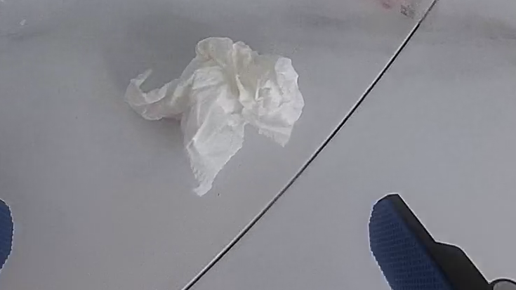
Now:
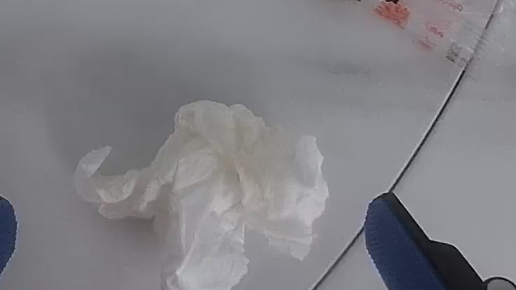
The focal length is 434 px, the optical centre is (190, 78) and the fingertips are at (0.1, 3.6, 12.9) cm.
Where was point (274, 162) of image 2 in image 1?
[261, 74]
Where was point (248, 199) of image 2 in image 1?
[244, 100]
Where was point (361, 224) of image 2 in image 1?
[331, 129]
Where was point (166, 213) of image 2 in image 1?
[188, 107]
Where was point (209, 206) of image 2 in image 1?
[216, 101]
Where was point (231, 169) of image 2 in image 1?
[233, 81]
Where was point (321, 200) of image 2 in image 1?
[298, 107]
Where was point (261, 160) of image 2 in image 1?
[253, 74]
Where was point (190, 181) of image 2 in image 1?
[204, 84]
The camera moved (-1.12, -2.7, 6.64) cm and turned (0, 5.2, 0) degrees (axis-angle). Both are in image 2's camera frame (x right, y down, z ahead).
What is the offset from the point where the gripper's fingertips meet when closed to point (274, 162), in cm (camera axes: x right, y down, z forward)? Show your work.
In image 1: (261, 74)
Lens distortion: small
Without the rotation = (261, 74) rotated by (0, -5.2, 0) degrees = (221, 74)
Shift in y = 74 - 162 = -88 px
Pixels from centre = 74 - 78 = -4 px
Depth = (focal length * move down - pixels from centre * move ahead) / shift = (434 * (-2.7) - (-4) * 6.64) / (-88) = (-1171.8 - (-26.56)) / (-88) = -1145.24 / (-88) = 13.0 cm
Right of the camera = (x - centre x) * depth / focal length = (274 - 190) * 13.0 / 434 = 2.5 cm
Down from the camera = (y - centre y) * depth / focal length = (162 - 78) * 13.0 / 434 = 2.5 cm
From the fingertips = (right, down, depth) - fingertips = (2.5, 2.5, 13.0) - (0.1, 3.6, 12.9) = (2.4, -1.1, 0.1) cm
If I closed now, would that point be between the fingertips? maybe
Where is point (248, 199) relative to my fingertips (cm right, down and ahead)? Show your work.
In image 1: (244, 100)
Lens distortion: small
Without the rotation = (244, 100) rotated by (0, -5.2, 0) degrees = (204, 100)
Shift in y = 100 - 199 = -99 px
Pixels from centre = 100 - 78 = 22 px
Depth = (focal length * move down - pixels from centre * move ahead) / shift = (434 * (-2.7) - 22 * 6.64) / (-99) = (-1171.8 - 146.08) / (-99) = -1317.88 / (-99) = 13.3 cm
Right of the camera = (x - centre x) * depth / focal length = (248 - 190) * 13.3 / 434 = 1.8 cm
Down from the camera = (y - centre y) * depth / focal length = (199 - 78) * 13.3 / 434 = 3.7 cm
From the fingertips = (right, down, depth) - fingertips = (1.8, 3.7, 13.3) - (0.1, 3.6, 12.9) = (1.7, 0.1, 0.4) cm
If I closed now, would that point be between the fingertips? yes
